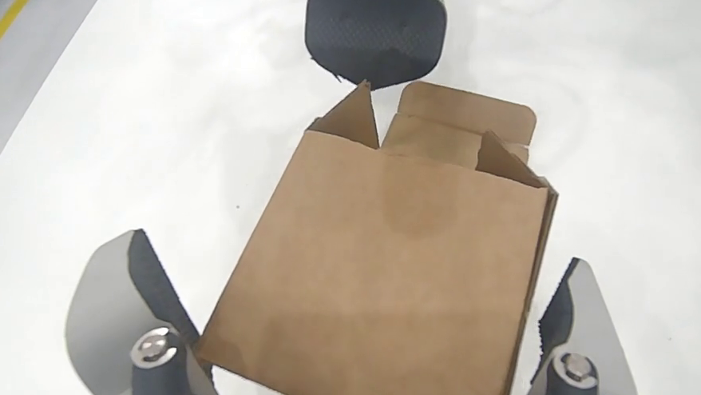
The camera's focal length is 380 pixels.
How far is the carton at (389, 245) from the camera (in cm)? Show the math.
Physical span ≈ 7.8 cm
Edges: (270, 198), (530, 302)
Span in pixels = sqrt((530 - 270)^2 + (302 - 198)^2) = 280 px
Depth = focal length * physical span / span in pixels = 380 * 7.8 / 280 = 10.6 cm
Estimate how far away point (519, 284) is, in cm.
9.9
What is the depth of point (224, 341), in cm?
9.8
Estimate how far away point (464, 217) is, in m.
0.10
